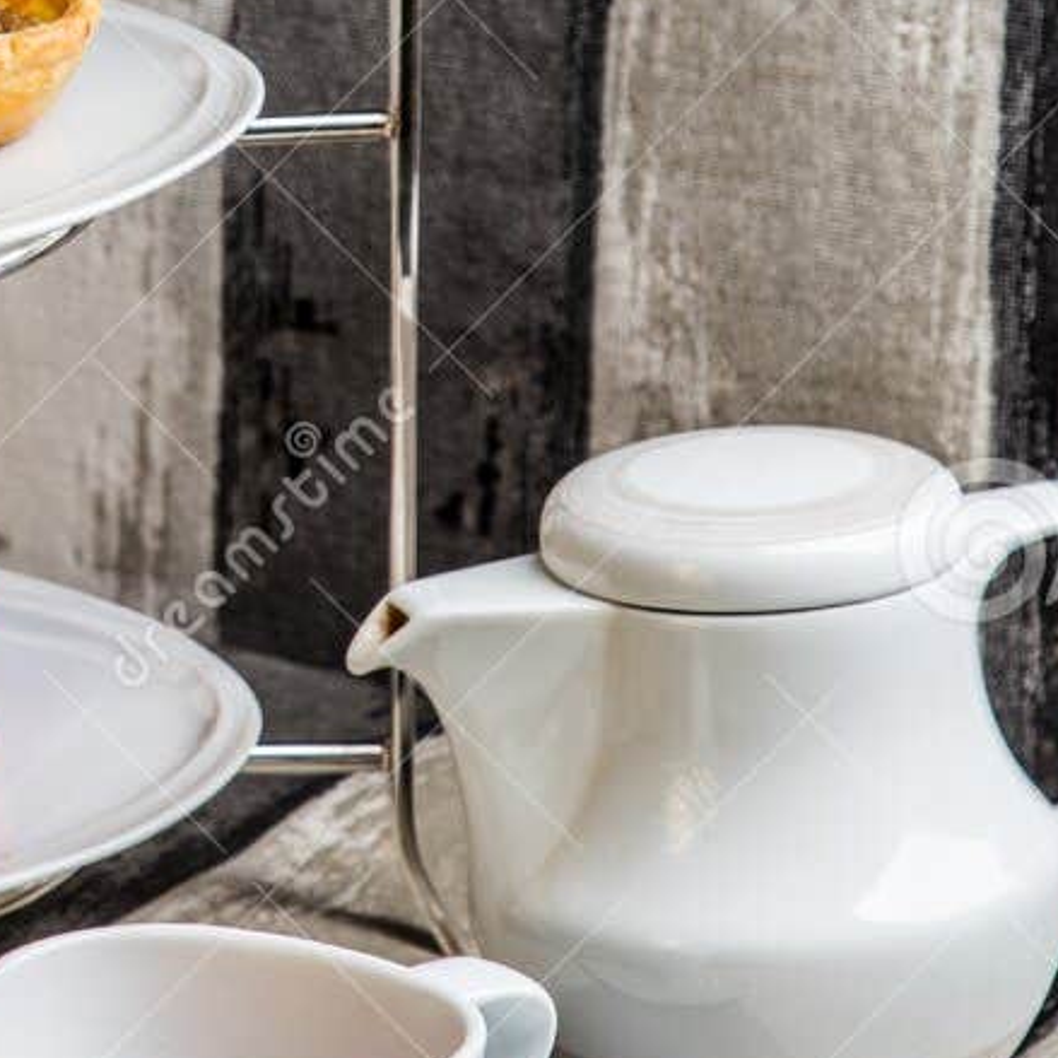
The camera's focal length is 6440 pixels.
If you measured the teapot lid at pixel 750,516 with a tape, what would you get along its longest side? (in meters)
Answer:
about 0.069 m
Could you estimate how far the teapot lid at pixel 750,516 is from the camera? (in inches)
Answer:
about 41.2 in
